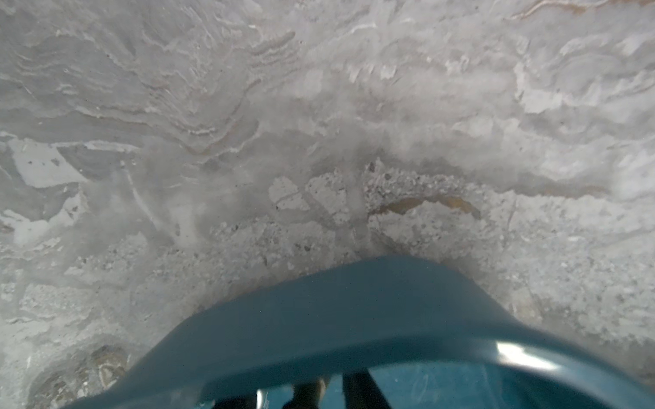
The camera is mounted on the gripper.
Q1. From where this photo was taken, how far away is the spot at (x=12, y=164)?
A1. I'd estimate 11.8 cm.

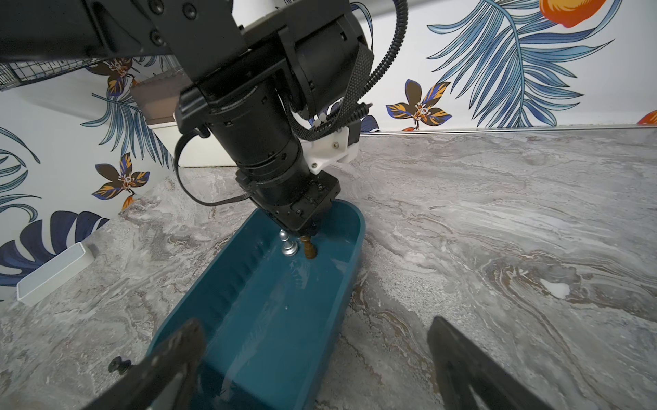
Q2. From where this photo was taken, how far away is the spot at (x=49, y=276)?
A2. I'd estimate 40.1 cm.

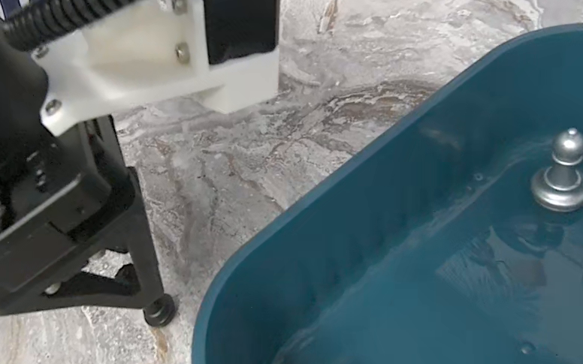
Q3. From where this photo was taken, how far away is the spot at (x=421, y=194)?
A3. I'd estimate 26.5 cm.

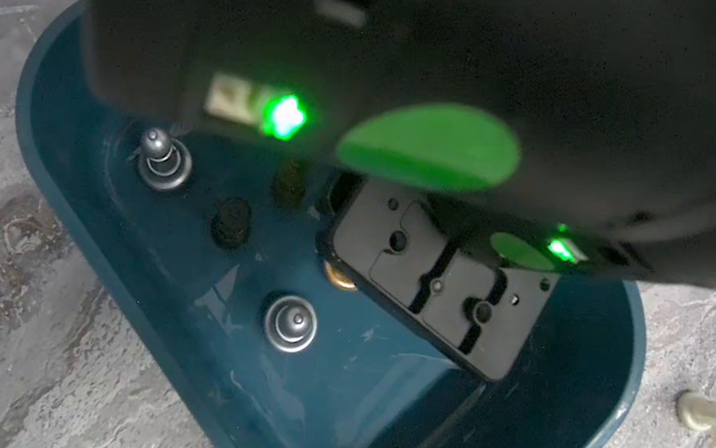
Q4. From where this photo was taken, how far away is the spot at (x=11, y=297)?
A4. I'd estimate 22.8 cm.

